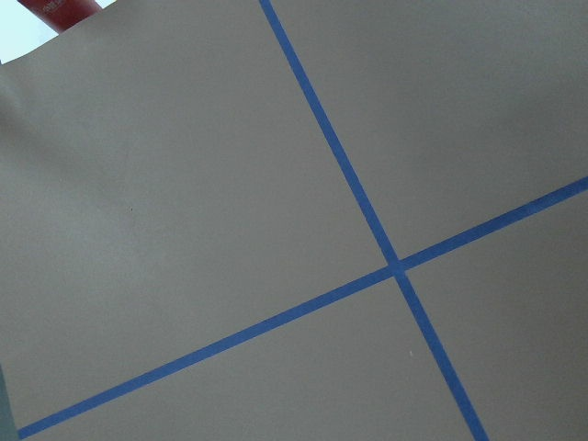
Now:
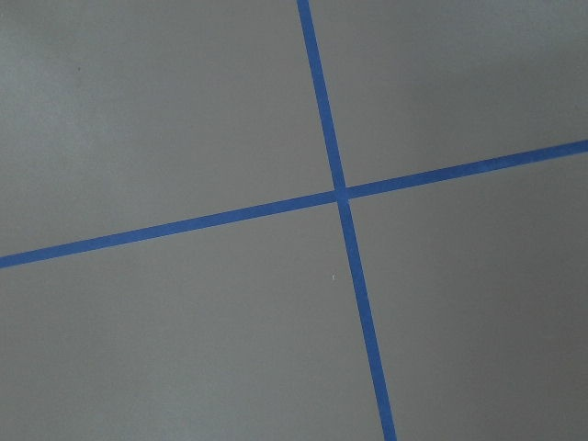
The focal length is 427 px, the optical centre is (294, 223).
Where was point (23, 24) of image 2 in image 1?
[78, 182]
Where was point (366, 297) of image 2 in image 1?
[449, 367]
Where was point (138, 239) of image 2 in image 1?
[212, 354]
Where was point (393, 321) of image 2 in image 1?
[486, 387]
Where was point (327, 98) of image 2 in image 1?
[359, 180]
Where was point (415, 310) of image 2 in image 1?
[506, 371]
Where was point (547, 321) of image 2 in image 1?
out of view
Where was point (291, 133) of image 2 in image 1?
[333, 220]
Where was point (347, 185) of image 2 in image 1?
[400, 257]
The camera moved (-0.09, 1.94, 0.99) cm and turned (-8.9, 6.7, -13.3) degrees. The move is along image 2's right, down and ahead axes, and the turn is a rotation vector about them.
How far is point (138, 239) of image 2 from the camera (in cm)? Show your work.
Match in image 1: (212, 354)
Lens distortion: small
Corrected for the turn = (212, 354) rotated by (8.9, -6.7, 13.3) degrees = (142, 260)
Disparity in y = 260 - 239 = 21 px
Pixels from centre = 260 - 223 = 37 px
Depth = (focal length * move down - pixels from centre * move ahead) / disparity = (427 * 1.94 - 37 * 0.99) / 21 = (828.38 - 36.63) / 21 = 791.75 / 21 = 37.7 cm
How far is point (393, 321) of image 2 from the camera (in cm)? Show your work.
Match in image 1: (486, 387)
Lens distortion: small
Corrected for the turn = (486, 387) rotated by (8.9, -6.7, 13.3) degrees = (390, 341)
Disparity in y = 341 - 321 = 20 px
Pixels from centre = 341 - 223 = 118 px
Depth = (focal length * move down - pixels from centre * move ahead) / disparity = (427 * 1.94 - 118 * 0.99) / 20 = (828.38 - 116.82) / 20 = 711.56 / 20 = 35.6 cm
